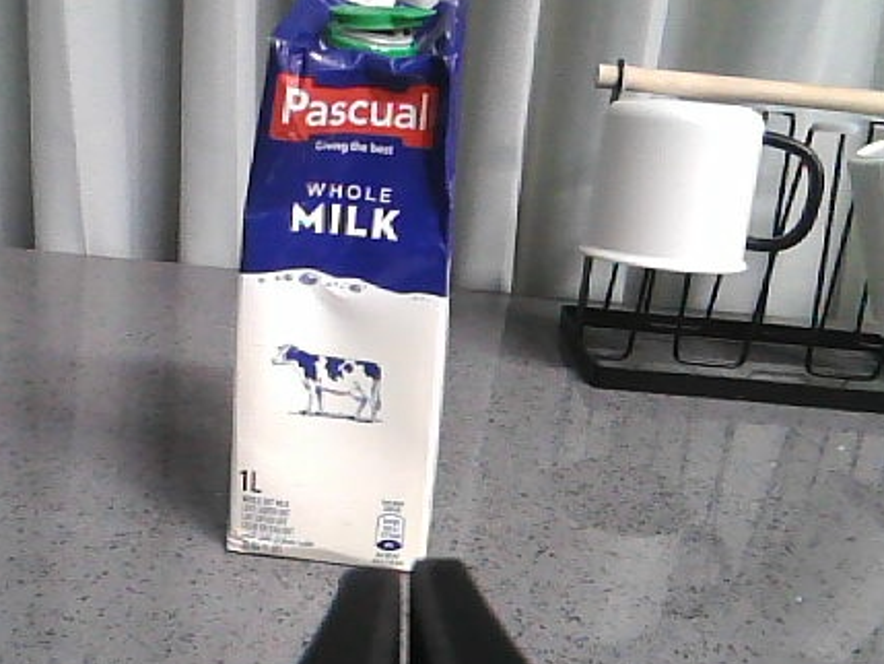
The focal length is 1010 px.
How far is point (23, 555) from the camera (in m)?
0.36
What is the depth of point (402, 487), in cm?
36.7
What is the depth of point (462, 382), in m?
0.58
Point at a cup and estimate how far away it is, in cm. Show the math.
Pixel: (676, 163)
Edges: (692, 273), (722, 105)
Size in the image = sqrt((722 - 692)^2 + (273 - 105)^2) = 171 px
Physical size ≈ 8.9 cm
Depth = focal length * physical size / size in the image = 1010 * 8.9 / 171 = 52.6 cm
